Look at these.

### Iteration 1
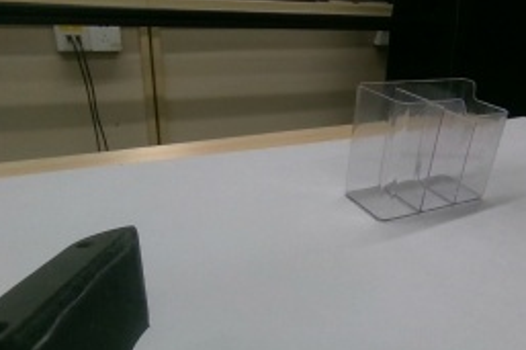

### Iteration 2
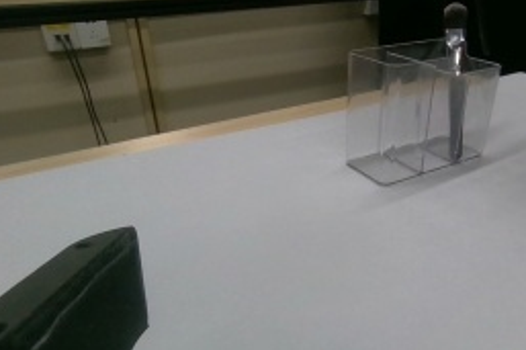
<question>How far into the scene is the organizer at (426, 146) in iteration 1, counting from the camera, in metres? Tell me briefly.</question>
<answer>The camera is 0.35 m from the organizer at (426, 146) in iteration 1.</answer>
